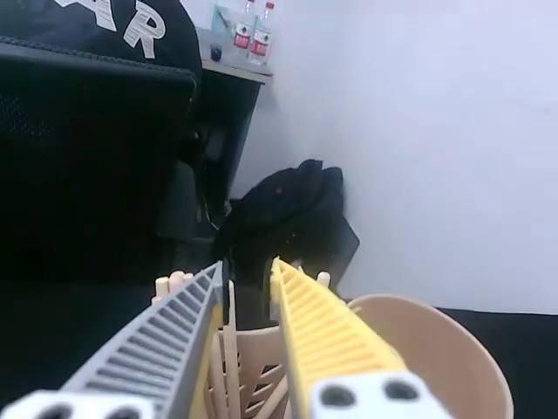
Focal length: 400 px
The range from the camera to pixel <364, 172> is 1033 millimeters.
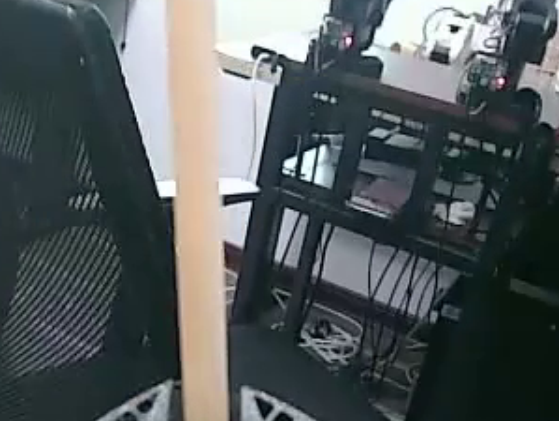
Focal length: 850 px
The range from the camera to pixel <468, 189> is 1318 millimeters.
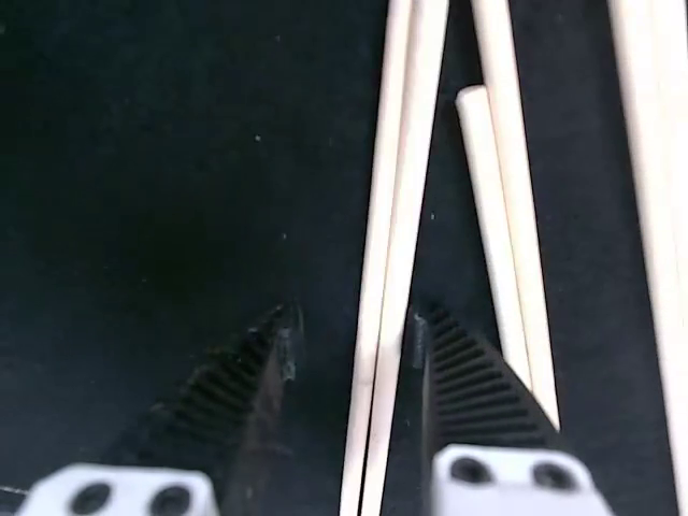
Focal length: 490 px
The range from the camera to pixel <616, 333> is 125 millimeters.
